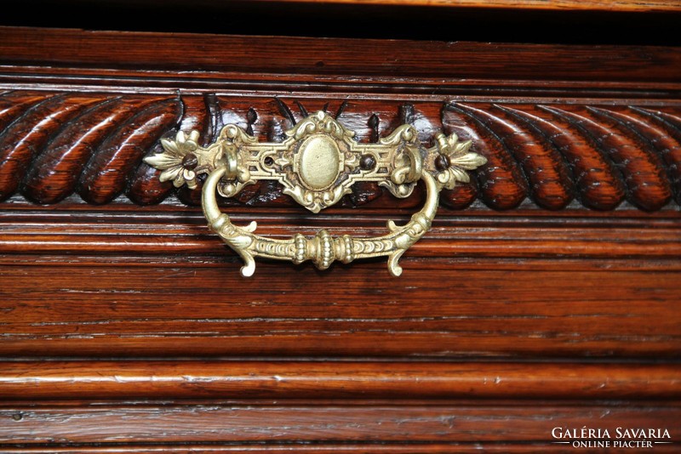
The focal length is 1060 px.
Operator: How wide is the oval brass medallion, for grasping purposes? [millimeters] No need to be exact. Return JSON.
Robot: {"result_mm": 17}
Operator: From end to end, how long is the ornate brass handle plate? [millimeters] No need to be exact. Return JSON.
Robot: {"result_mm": 122}
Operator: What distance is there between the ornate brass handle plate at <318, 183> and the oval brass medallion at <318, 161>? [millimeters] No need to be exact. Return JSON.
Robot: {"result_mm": 9}
